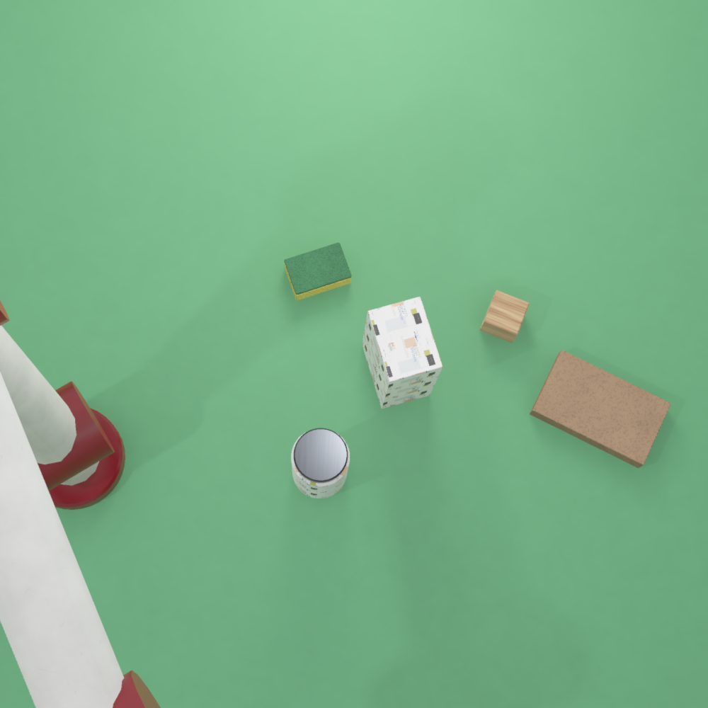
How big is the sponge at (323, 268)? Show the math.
Actual size ≈ 8.7 cm
Edge pixels: (289, 280), (346, 261)
Size in the image = sqrt((346 - 289)^2 + (280 - 261)^2) = 60 px
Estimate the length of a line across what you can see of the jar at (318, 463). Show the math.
Actual size ≈ 7.3 cm
Edge pixels: (292, 463), (348, 463)
Size in the image = 348 - 292 = 56 px
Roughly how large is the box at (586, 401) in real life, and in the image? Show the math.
Actual size ≈ 17.4 cm
Edge pixels: (544, 381), (655, 436)
Size in the image = sqrt((655 - 544)^2 + (436 - 381)^2) = 124 px
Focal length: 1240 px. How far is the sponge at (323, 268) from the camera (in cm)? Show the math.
Depth = focal length * actual size / size in the image = 1240 * 8.7 / 60 = 179.8 cm
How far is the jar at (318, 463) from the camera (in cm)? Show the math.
Depth = focal length * actual size / size in the image = 1240 * 7.3 / 56 = 161.6 cm
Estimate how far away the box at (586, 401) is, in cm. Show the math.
Depth = focal length * actual size / size in the image = 1240 * 17.4 / 124 = 174.0 cm
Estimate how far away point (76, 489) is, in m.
1.699
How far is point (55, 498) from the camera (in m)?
1.695
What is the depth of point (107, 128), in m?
1.866
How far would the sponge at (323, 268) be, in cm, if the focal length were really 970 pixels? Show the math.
Depth = focal length * actual size / size in the image = 970 * 8.7 / 60 = 140.7 cm
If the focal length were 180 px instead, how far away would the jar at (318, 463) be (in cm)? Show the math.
Depth = focal length * actual size / size in the image = 180 * 7.3 / 56 = 23.5 cm
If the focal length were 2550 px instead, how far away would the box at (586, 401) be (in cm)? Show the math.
Depth = focal length * actual size / size in the image = 2550 * 17.4 / 124 = 357.8 cm
